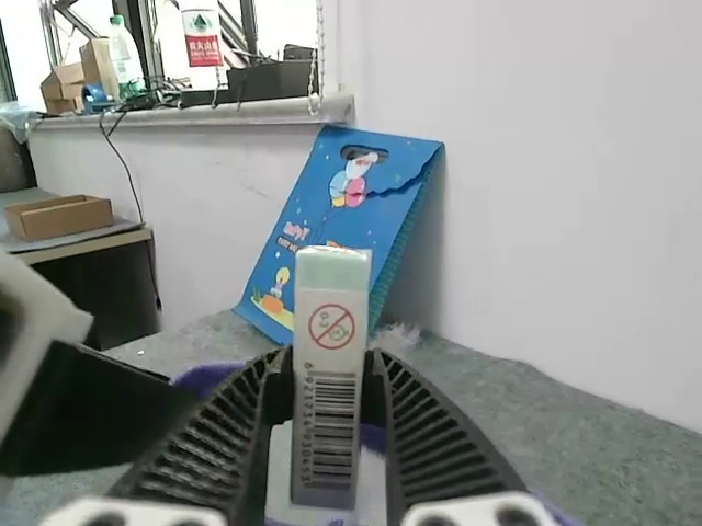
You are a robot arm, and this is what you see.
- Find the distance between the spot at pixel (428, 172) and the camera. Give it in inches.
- 19.6 in
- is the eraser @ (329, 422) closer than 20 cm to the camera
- yes
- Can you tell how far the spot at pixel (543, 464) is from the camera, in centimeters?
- 37.4 cm
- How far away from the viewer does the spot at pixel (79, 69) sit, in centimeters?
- 123.4 cm
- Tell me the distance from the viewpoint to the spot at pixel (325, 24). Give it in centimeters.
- 57.4 cm
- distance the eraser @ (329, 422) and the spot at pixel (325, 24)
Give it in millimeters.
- 557 mm
